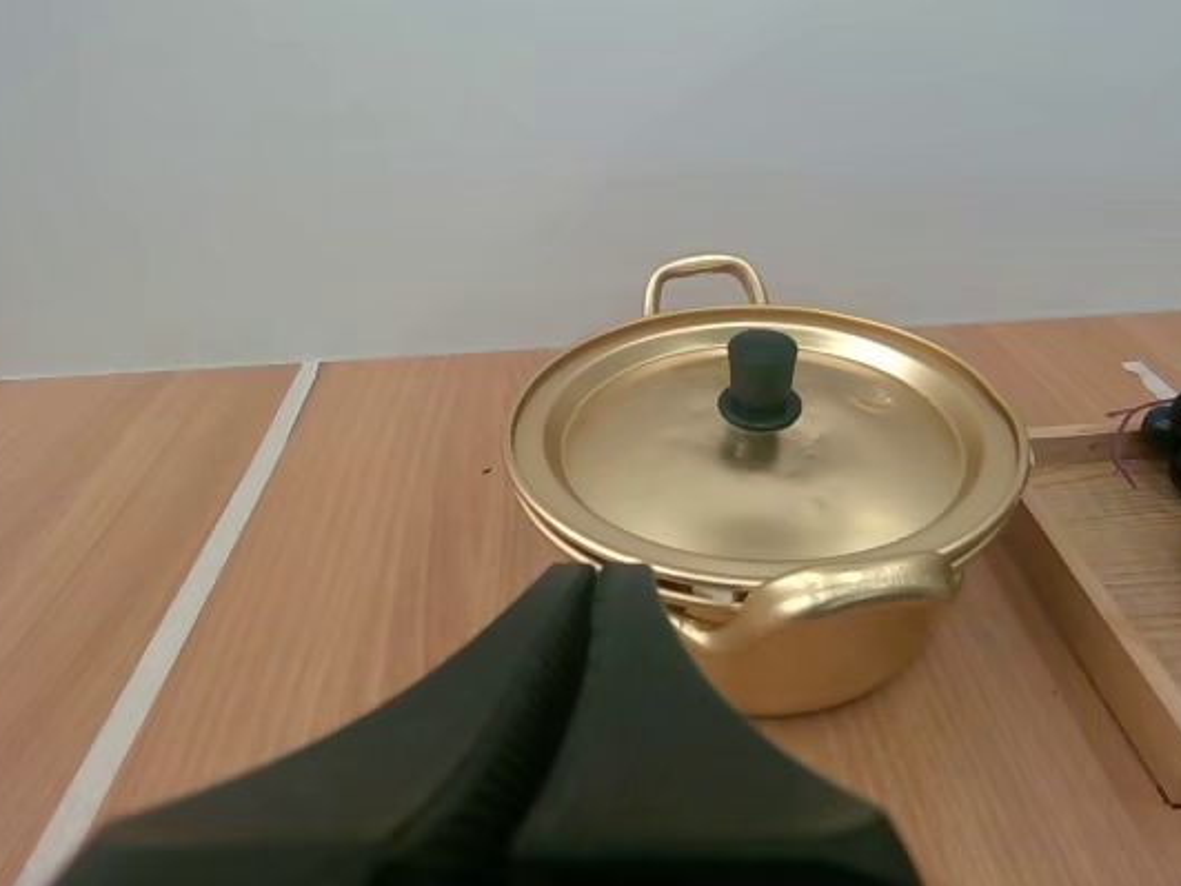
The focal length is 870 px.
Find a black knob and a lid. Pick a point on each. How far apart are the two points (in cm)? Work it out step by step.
Black knob: at (758, 405), depth ≈ 27.8 cm
Lid: at (693, 445), depth ≈ 27.3 cm
Gap in the image plane ≈ 2.4 cm
Depth gap = 27.8 - 27.3 = 0.5 cm
Total distance = sqrt(gap in the image plane^2 + depth gap^2) = sqrt(2.4^2 + 0.5^2) = 2.5 cm
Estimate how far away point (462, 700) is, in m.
0.078
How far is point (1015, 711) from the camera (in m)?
0.273
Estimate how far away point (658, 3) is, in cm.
40.3
